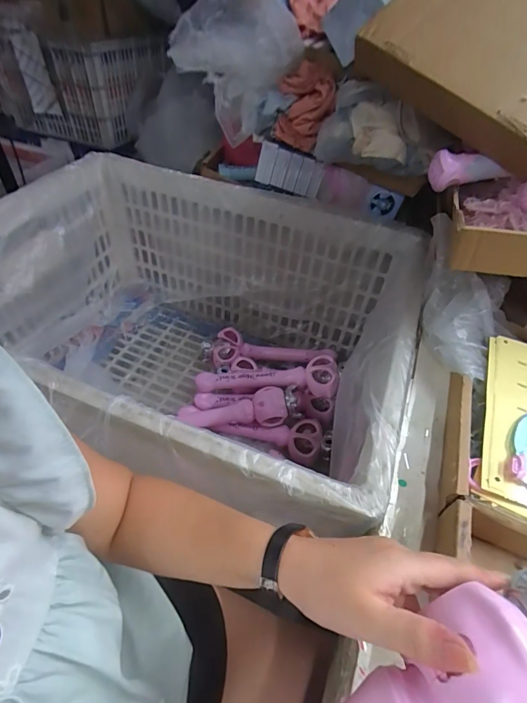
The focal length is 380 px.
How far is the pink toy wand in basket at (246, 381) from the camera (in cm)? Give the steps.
Endpoints: (196, 376), (339, 382)
Actual span ≈ 34.3 cm
Span in pixels = √((339 − 196)² + (382 − 376)²) = 143 px
Depth = focal length × actual span / span in pixels = 380 × 34.3 / 143 = 91.1 cm
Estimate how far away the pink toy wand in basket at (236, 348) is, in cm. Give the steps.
Endpoints: (204, 357), (331, 350)
Actual span ≈ 34.9 cm
Span in pixels = √((331 − 204)² + (357 − 350)²) = 127 px
Depth = focal length × actual span / span in pixels = 380 × 34.9 / 127 = 104.4 cm
